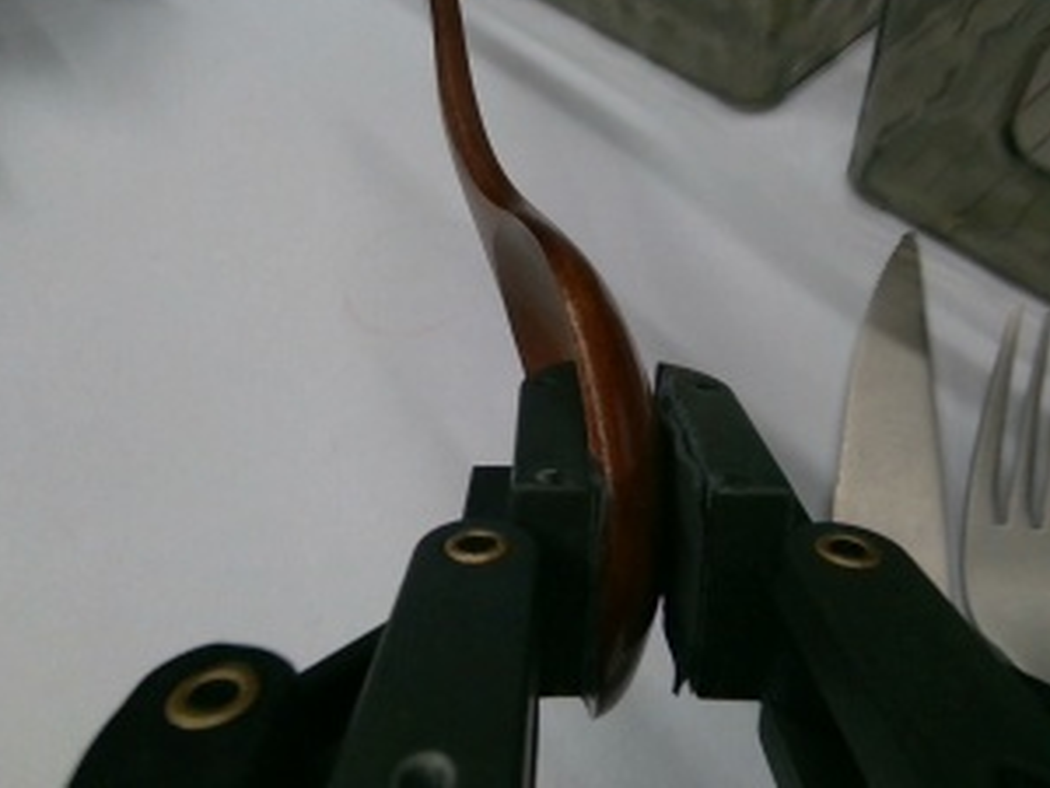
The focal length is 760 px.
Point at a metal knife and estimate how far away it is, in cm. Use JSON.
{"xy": [890, 492], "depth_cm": 14.7}
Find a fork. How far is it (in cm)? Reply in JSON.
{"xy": [1034, 513], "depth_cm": 14.0}
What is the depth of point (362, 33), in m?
0.27
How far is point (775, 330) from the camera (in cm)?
17.2
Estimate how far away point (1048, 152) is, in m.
0.14
